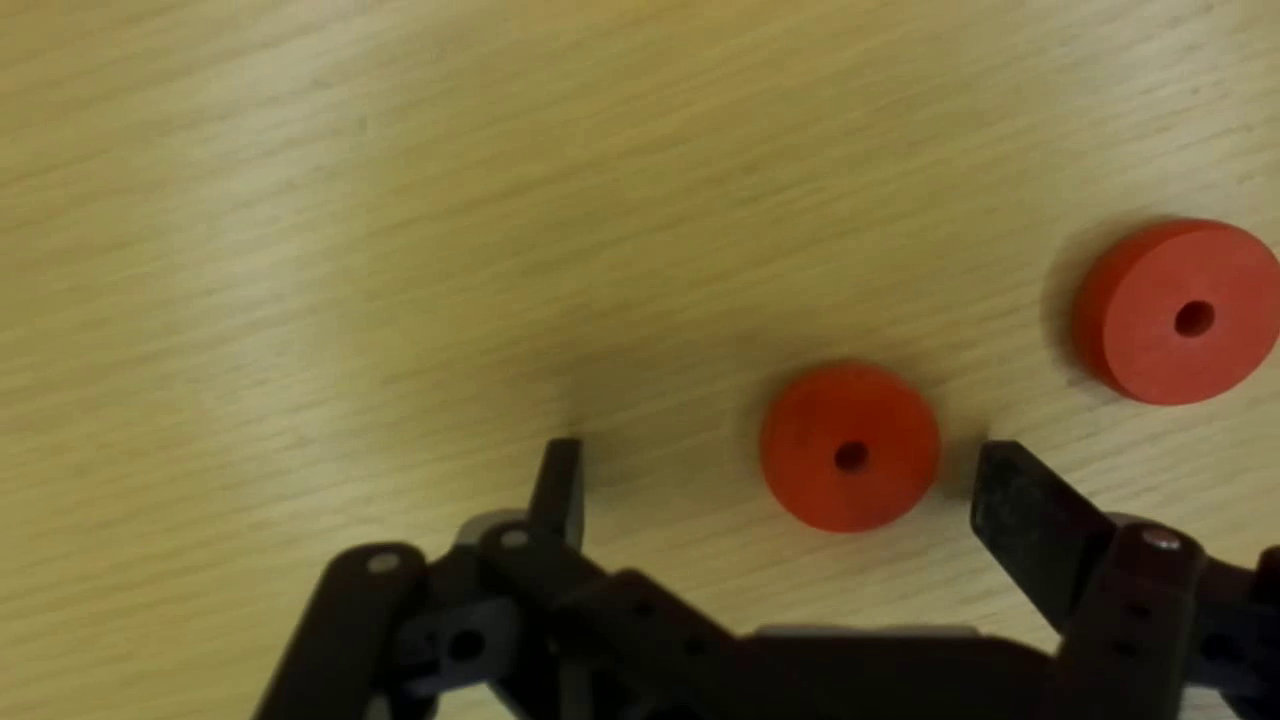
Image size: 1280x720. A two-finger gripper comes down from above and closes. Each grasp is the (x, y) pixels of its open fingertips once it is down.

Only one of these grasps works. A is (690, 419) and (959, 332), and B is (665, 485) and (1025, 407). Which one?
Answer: B

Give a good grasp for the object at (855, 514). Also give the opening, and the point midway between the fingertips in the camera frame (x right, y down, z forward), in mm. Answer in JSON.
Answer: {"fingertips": [[725, 507], [966, 368]], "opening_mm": 59, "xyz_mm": [43, 16, 158]}

